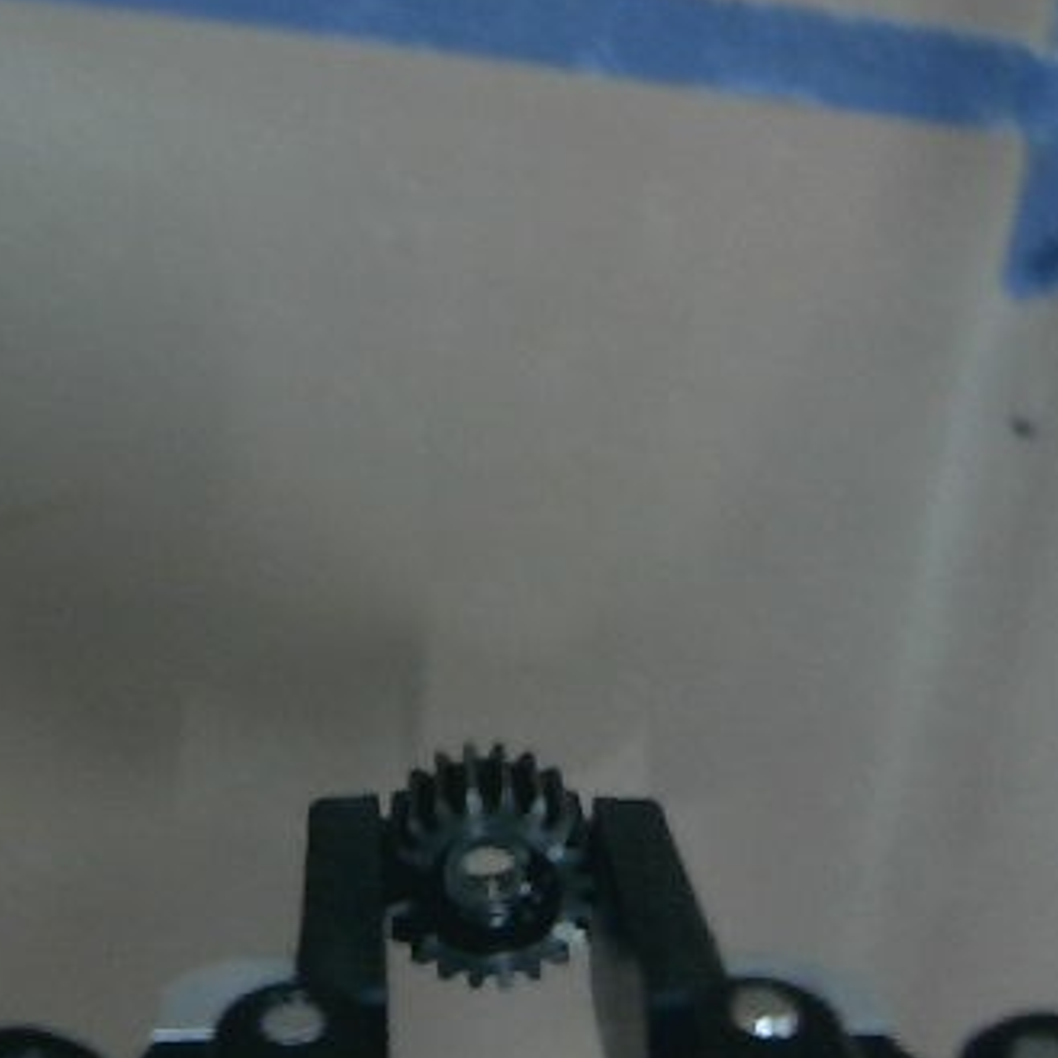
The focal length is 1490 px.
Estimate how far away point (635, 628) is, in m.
0.173
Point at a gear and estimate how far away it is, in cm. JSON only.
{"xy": [483, 831], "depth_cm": 14.6}
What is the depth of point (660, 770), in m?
0.177
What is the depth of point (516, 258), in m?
0.165
